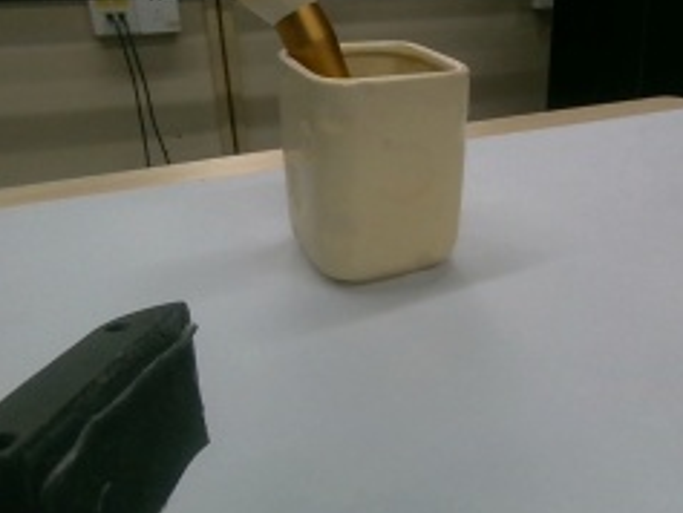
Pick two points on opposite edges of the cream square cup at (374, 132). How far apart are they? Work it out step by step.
True size ≈ 13.4 cm
Edge pixels: (374, 41), (374, 278)
Size in the image = 278 − 41 = 237 px
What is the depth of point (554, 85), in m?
1.508
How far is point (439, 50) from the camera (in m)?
1.733
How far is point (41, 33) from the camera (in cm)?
122.2
